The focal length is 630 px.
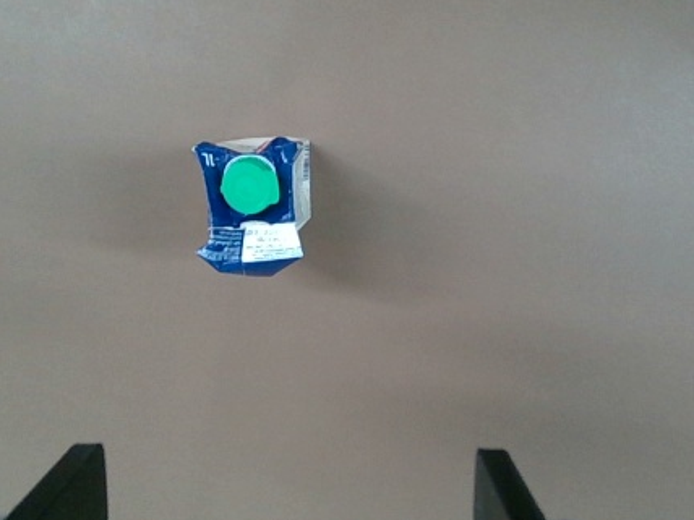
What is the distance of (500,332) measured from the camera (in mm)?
586

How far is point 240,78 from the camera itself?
53.4cm

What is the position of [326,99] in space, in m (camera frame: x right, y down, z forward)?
(-0.018, -0.139, 0.539)

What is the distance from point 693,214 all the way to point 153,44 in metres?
0.503

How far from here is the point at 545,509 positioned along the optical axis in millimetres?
623

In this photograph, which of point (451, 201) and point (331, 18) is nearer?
point (331, 18)

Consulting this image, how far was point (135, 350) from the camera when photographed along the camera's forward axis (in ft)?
1.901

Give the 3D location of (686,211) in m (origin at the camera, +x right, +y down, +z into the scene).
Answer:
(0.308, -0.044, 0.569)

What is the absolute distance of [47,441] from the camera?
595 millimetres

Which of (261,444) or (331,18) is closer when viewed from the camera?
(331,18)

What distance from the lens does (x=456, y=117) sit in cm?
54.6

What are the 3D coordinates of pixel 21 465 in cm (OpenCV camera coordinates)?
(-31.1, 19.7, 59.9)

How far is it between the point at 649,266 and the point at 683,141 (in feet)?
0.379

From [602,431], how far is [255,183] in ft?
1.453

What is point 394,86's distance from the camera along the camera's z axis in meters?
0.539

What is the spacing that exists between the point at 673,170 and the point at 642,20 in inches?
5.33

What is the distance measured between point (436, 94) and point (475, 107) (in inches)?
1.42

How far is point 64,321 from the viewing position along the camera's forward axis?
0.572 meters

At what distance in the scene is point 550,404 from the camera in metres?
0.601

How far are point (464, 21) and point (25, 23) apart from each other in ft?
1.230

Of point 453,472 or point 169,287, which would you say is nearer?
point 169,287
